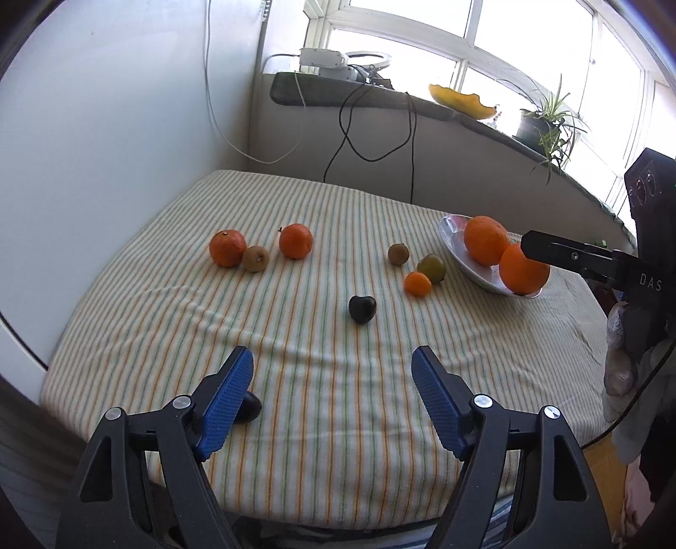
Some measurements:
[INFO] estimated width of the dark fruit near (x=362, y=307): 2.3 centimetres
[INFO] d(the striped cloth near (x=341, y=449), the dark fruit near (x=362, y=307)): 11.4 centimetres
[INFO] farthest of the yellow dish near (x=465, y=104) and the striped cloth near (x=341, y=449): The yellow dish
